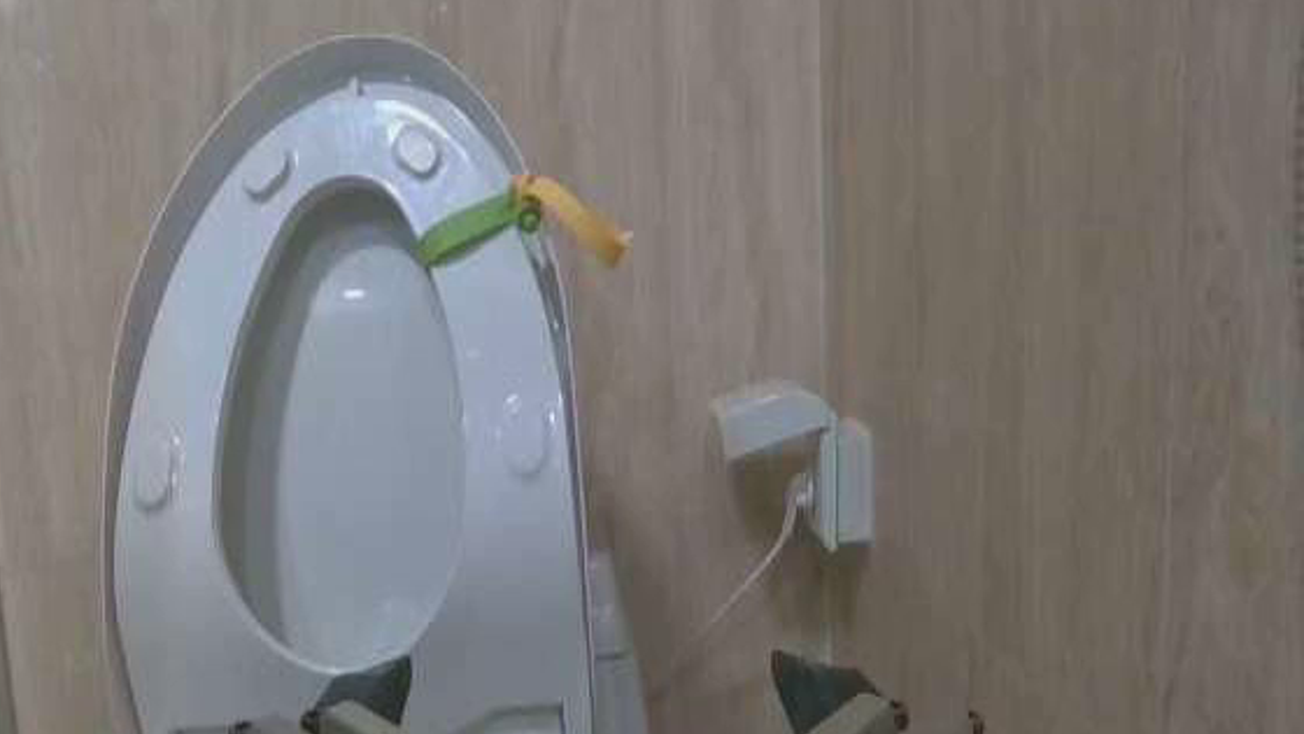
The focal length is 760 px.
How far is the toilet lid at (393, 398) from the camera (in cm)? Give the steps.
Actual span ≈ 36.9 cm
Edges: (111, 414), (569, 389)
Apparent span = sqrt((569 - 111)^2 + (414 - 389)^2) = 459 px
Depth = focal length * actual span / apparent span = 760 * 36.9 / 459 = 61.1 cm
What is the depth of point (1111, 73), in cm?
41.0
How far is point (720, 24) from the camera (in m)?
0.882
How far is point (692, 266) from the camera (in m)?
0.904
